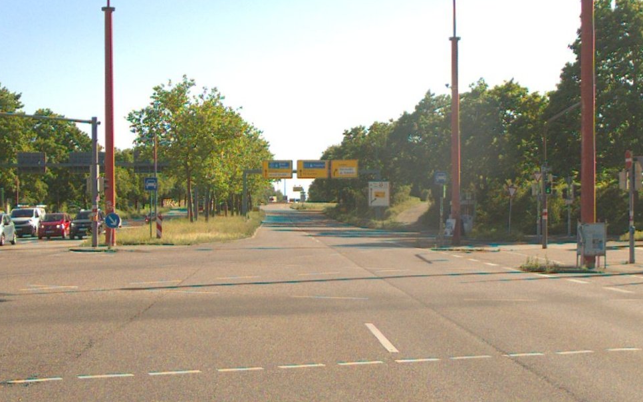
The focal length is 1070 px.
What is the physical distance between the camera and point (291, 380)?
33.8ft

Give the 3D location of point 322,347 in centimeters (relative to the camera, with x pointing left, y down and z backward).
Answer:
(-2, 164, -1257)

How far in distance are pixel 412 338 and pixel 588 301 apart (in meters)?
6.79

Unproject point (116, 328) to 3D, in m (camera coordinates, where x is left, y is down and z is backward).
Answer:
(2.76, 1.64, -14.35)

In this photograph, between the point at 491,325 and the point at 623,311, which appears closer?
the point at 491,325

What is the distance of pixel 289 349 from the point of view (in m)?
12.4

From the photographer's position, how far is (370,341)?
43.6 ft

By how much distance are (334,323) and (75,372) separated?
552cm

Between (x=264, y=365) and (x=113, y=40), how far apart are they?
3846 centimetres

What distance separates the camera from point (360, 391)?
381 inches

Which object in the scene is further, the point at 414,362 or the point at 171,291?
the point at 171,291

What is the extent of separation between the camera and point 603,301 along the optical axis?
1941 centimetres

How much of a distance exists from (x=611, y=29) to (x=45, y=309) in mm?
55645

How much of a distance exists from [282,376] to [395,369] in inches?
50.4

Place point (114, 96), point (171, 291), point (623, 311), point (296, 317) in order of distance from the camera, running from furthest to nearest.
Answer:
1. point (114, 96)
2. point (171, 291)
3. point (623, 311)
4. point (296, 317)

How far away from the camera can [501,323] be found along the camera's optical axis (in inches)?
613

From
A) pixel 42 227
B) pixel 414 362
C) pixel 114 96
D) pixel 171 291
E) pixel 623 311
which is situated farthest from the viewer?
pixel 42 227

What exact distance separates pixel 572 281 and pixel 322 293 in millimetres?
7308

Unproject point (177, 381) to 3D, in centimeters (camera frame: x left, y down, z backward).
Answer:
(136, 163, -1013)

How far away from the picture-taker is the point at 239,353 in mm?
12078

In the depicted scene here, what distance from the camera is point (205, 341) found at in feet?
42.6

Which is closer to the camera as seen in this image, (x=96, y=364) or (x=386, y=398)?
(x=386, y=398)

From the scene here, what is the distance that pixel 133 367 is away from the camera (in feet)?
35.9
